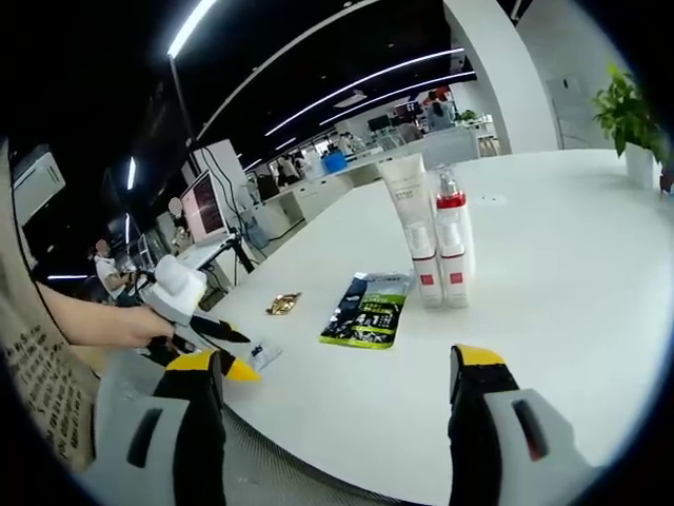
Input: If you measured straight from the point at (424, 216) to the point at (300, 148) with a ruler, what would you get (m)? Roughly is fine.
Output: 6.0 meters.
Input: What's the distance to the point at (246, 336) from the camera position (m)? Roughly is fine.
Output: 0.4 meters.
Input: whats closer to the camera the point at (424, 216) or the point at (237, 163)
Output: The point at (424, 216).
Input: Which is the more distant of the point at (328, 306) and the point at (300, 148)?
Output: The point at (300, 148).
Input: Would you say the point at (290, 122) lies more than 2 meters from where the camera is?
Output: Yes.
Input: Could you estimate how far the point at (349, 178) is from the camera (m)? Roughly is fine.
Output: 2.9 meters.
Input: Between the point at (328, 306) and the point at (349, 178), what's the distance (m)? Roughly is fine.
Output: 2.8 meters.
